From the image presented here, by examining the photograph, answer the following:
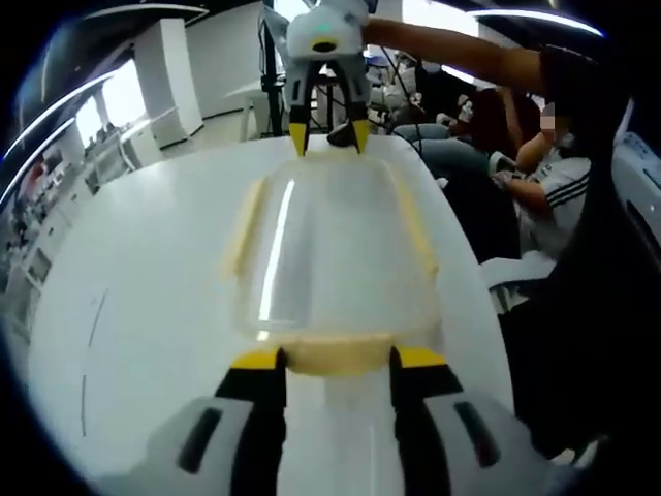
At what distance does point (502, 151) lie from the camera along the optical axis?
2.597 feet

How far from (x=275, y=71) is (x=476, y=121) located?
99.0cm

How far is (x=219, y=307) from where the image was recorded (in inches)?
8.14

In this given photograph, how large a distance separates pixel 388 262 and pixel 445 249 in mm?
132

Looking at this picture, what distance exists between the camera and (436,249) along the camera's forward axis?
254 mm

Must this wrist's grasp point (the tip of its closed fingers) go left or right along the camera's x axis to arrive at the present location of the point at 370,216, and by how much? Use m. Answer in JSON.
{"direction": "right", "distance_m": 0.037}

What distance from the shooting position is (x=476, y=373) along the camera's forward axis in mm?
154

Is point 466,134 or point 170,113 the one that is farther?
point 170,113

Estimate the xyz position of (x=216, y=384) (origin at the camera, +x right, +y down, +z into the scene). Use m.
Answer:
(-0.112, 0.130, 0.153)

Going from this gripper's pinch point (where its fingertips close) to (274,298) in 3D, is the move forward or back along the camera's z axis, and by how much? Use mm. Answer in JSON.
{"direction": "forward", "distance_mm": 28}

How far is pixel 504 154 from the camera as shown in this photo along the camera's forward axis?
2.577 feet

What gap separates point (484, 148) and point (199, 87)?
4765mm

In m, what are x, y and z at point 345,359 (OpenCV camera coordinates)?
(0.006, 0.058, 0.103)

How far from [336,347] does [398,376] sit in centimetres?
3.7

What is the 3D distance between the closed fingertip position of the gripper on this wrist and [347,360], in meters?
0.025

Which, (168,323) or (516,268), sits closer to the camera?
(168,323)

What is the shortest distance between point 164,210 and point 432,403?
0.470 meters

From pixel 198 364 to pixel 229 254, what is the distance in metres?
0.140

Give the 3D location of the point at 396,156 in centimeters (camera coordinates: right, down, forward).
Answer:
(12.7, -18.9, 41.2)

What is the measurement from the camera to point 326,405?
0.149 metres

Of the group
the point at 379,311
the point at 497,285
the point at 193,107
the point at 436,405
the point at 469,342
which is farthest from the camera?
the point at 193,107

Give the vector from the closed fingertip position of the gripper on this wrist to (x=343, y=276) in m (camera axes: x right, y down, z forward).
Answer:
(0.009, -0.029, 0.038)

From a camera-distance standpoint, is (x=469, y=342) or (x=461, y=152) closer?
(x=469, y=342)

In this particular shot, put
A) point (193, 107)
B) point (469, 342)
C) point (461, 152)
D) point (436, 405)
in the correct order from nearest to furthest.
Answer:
point (436, 405) → point (469, 342) → point (461, 152) → point (193, 107)

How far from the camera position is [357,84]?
19.7 cm

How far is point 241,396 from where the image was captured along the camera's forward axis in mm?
63

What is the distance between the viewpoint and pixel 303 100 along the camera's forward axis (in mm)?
206
